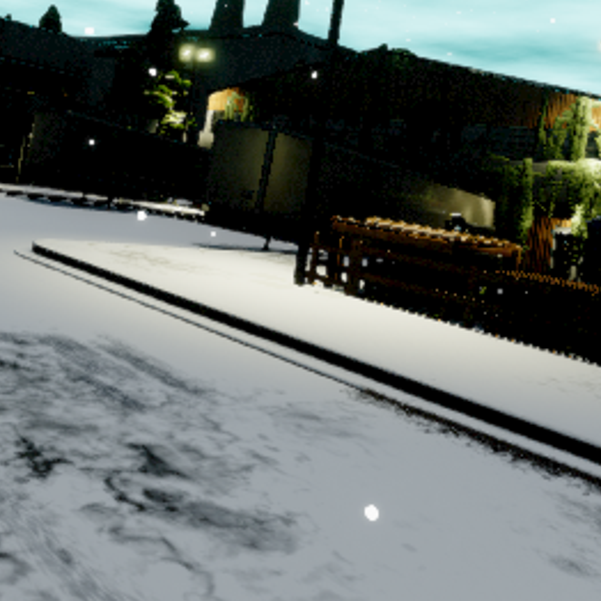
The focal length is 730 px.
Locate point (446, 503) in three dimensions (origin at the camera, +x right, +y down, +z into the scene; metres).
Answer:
(1.11, 1.58, 7.04)

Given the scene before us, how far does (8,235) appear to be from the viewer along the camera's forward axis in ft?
60.6

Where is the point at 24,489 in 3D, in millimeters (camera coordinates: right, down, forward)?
(-1984, 1318, 5361)

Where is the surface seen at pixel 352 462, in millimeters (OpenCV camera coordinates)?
(384, 1388, 7492)

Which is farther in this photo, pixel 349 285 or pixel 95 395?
pixel 349 285

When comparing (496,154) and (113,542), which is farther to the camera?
(496,154)

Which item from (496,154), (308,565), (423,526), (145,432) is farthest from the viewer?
(496,154)

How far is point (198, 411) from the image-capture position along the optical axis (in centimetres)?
791

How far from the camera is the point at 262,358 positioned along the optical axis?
10.7m

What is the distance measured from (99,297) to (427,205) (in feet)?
64.8

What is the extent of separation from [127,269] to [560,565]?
33.1 ft

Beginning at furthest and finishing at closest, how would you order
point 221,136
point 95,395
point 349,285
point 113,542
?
point 221,136, point 349,285, point 95,395, point 113,542

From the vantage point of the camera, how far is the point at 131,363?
9099 mm

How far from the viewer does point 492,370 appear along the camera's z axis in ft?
38.5

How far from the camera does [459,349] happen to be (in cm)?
1290

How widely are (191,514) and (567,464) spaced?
4.53 meters

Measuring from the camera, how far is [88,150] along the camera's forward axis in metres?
31.1

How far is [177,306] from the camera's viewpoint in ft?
42.1

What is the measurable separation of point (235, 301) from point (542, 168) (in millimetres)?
23550

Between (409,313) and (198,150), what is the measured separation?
2280 cm

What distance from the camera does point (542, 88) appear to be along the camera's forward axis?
33177mm

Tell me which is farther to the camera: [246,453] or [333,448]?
[333,448]

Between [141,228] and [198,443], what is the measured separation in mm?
21202
